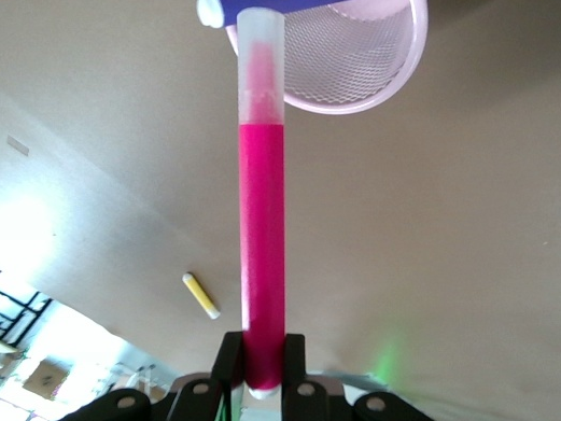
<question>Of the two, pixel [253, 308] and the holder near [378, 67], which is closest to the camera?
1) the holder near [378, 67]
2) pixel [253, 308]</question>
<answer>2)</answer>
